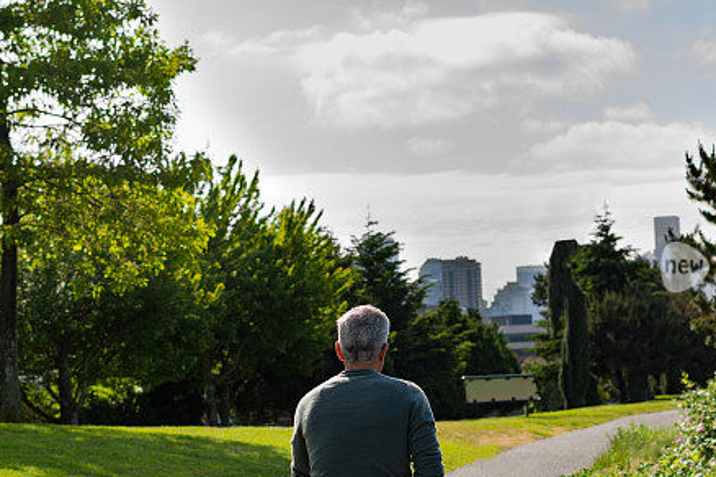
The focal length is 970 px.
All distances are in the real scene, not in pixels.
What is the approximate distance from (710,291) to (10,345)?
24.9 meters

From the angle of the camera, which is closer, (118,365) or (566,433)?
(566,433)

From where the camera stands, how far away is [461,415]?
198ft

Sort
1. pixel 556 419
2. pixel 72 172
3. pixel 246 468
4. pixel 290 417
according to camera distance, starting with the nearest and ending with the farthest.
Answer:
1. pixel 246 468
2. pixel 72 172
3. pixel 556 419
4. pixel 290 417

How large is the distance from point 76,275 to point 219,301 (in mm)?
7203

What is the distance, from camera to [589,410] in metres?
41.3

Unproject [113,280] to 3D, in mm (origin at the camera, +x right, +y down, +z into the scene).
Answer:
(-6059, 1044, 24022)

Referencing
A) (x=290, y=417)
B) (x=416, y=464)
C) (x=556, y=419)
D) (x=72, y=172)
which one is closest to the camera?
(x=416, y=464)

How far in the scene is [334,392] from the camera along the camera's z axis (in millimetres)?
4385

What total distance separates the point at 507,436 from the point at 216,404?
18.2 meters

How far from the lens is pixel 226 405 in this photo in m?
44.8

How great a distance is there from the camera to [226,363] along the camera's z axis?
42.8 metres

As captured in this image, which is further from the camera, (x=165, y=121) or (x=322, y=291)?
(x=322, y=291)

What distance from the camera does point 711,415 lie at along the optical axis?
12.2m

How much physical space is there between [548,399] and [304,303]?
20.7m

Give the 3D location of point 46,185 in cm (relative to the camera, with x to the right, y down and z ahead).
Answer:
(-707, -120, 2209)

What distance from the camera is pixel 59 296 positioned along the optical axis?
34113 mm

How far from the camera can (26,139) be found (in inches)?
894

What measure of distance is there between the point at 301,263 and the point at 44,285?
11.6m

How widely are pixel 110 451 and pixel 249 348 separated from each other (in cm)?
2252

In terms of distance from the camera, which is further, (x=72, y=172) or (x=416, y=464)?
(x=72, y=172)

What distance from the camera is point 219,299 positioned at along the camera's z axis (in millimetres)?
37668

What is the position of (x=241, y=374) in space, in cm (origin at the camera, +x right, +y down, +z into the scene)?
(-533, 624, 4399)
